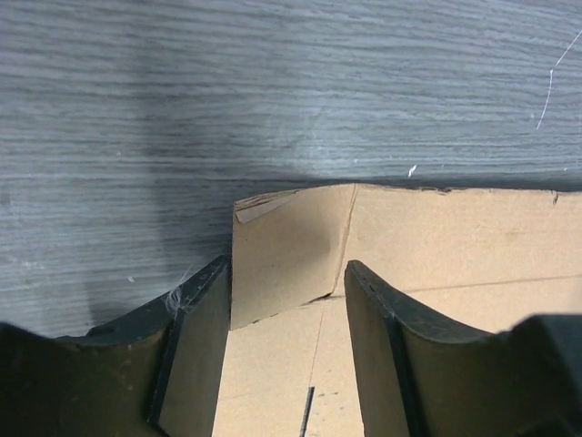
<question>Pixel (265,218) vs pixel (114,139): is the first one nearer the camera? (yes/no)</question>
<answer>no</answer>
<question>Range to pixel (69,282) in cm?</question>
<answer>13.1</answer>
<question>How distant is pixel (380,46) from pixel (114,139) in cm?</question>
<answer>10.4</answer>
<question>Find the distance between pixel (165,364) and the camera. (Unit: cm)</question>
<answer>7.0</answer>
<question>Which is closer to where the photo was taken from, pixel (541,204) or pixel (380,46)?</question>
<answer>pixel (380,46)</answer>
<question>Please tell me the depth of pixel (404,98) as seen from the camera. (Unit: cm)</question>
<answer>15.0</answer>
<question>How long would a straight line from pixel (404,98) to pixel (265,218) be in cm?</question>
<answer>7.7</answer>
